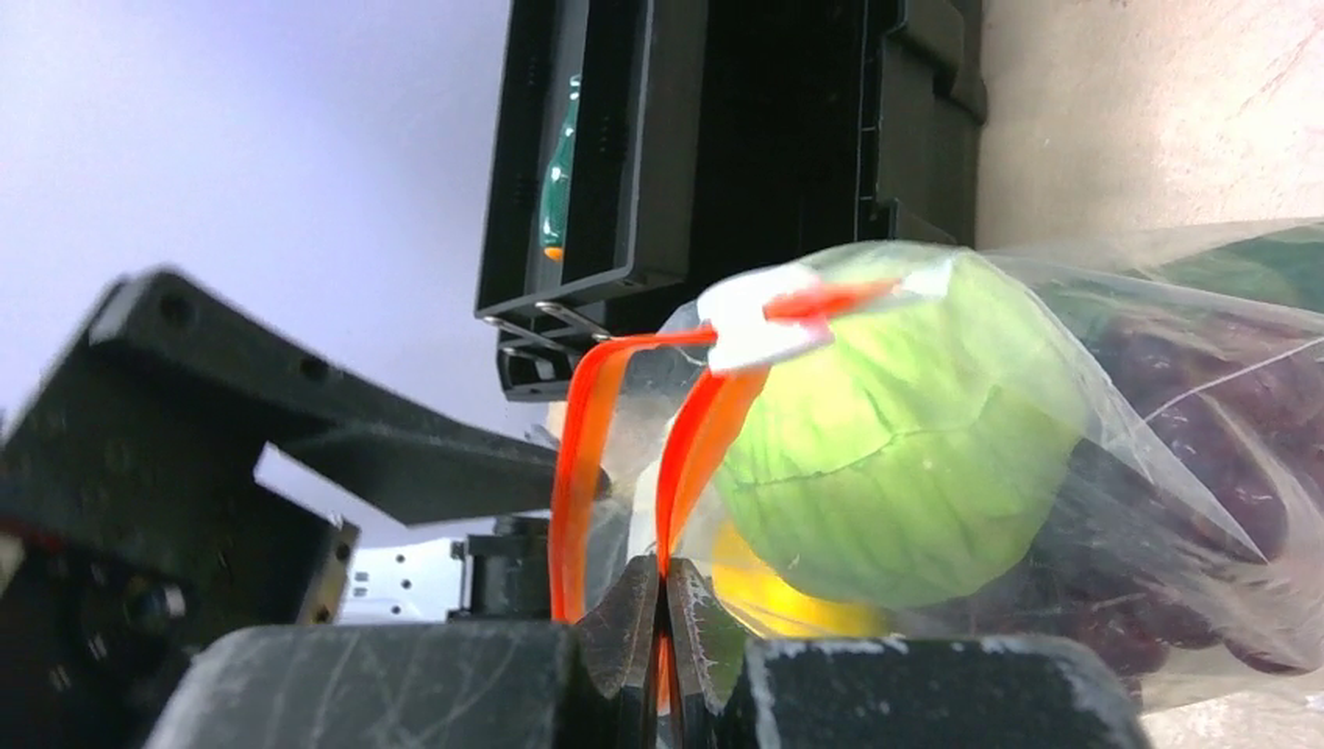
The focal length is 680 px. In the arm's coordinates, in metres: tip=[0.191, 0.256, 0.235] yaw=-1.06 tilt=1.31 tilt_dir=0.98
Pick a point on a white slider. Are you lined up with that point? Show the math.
White slider: pixel (756, 342)
Spot straight below the gripper: (838, 555)
Offset right in the image ≈ 0.019 m, after correcting for the viewing angle (in raw pixels, the point is left of the landing spot)
Offset up in the image ≈ 0.044 m
Image right, in the arm's axes = (cos(yaw), sin(yaw)) = (cos(-1.06), sin(-1.06)) = (0.489, -0.872)
Image up, in the arm's axes = (-sin(yaw), cos(yaw)) = (0.872, 0.489)
Move = offset right · image right + offset up · image up = 0.019 · (0.489, -0.872) + 0.044 · (0.872, 0.489) = (0.048, 0.005) m
Target = tip + move = (0.191, 0.256) + (0.048, 0.005) = (0.239, 0.261) m
Distance to move = √(0.048² + 0.005²) = 0.048 m
Lined up (within 0.02 m)? 0.048 ≥ 0.02, so no
